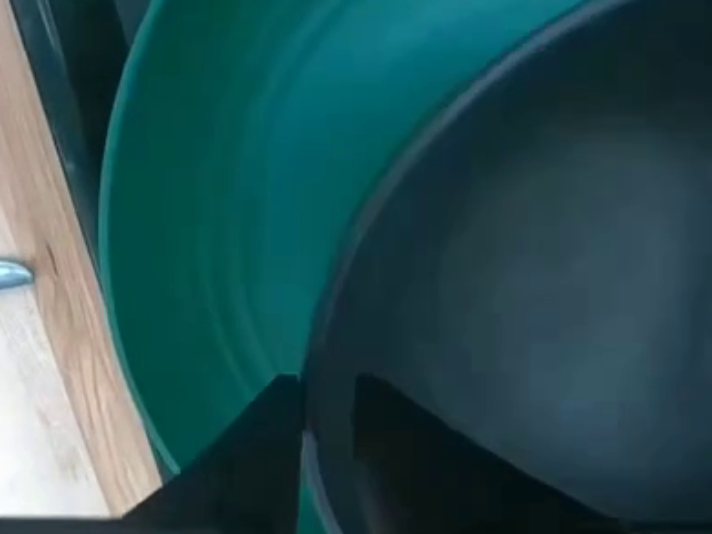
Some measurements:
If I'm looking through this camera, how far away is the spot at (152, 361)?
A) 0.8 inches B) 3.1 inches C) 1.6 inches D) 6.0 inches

D

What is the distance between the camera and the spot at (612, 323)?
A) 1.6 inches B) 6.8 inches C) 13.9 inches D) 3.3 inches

B

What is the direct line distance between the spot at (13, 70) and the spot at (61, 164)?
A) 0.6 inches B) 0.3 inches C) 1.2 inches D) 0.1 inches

C

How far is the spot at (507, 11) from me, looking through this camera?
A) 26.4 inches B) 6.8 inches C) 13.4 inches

B

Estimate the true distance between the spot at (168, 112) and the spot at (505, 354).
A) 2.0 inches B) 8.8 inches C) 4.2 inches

C

